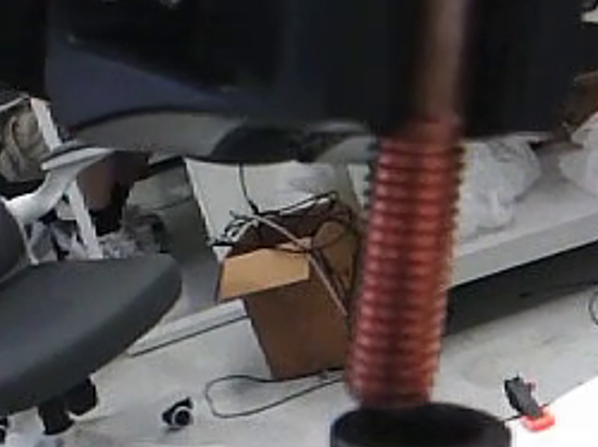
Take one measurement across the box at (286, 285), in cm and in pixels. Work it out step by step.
True span ≈ 36.5 cm
Opposite edges: (275, 378), (295, 212)
Span in pixels = sqrt((295 - 275)^2 + (378 - 212)^2) = 167 px
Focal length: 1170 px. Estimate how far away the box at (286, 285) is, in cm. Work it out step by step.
Depth = focal length * true span / span in pixels = 1170 * 36.5 / 167 = 255.7 cm
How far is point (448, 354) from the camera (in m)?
2.454
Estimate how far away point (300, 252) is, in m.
2.432
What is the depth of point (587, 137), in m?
2.668
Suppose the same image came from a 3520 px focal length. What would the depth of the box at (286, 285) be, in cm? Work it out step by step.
Depth = focal length * true span / span in pixels = 3520 * 36.5 / 167 = 769.3 cm
